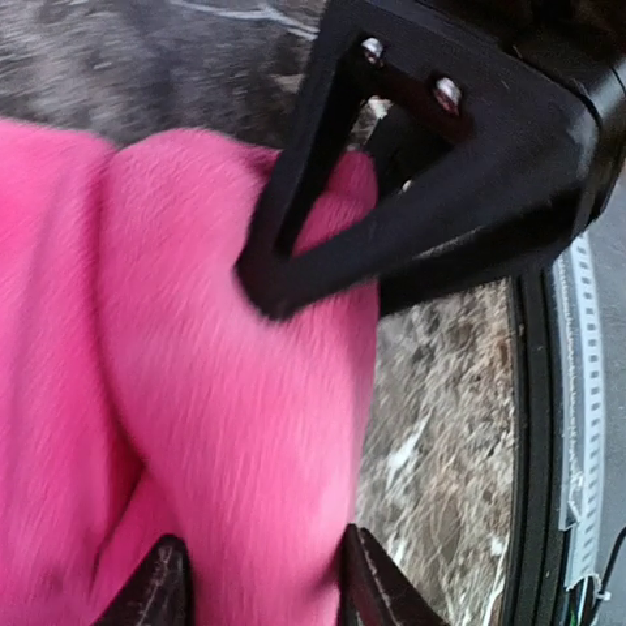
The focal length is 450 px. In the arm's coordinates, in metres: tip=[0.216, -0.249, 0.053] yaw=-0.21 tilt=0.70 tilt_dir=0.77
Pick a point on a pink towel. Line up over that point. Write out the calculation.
Pink towel: at (73, 391)
Going straight down, the gripper lands at: (265, 551)
Offset right in the image ≈ -0.040 m
Offset up in the image ≈ 0.038 m
Image right, in the arm's axes = (cos(yaw), sin(yaw)) = (cos(-0.21), sin(-0.21)) = (0.978, -0.208)
Image up, in the arm's axes = (-sin(yaw), cos(yaw)) = (0.208, 0.978)
Move = offset right * image right + offset up * image up = -0.040 * (0.978, -0.208) + 0.038 * (0.208, 0.978) = (-0.031, 0.045) m
Target = tip + move = (0.216, -0.249) + (-0.031, 0.045) = (0.185, -0.204) m
Length of the move = sqrt((-0.031)^2 + 0.045^2) = 0.055 m
Lined up to begin with (within 0.02 m)? 0.055 >= 0.02, so no
